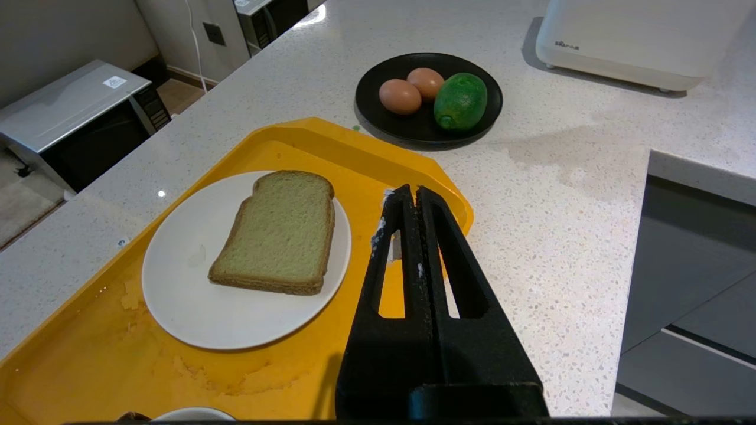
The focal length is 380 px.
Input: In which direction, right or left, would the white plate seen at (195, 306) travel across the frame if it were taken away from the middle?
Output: Left
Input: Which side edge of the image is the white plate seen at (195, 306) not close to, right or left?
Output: Right
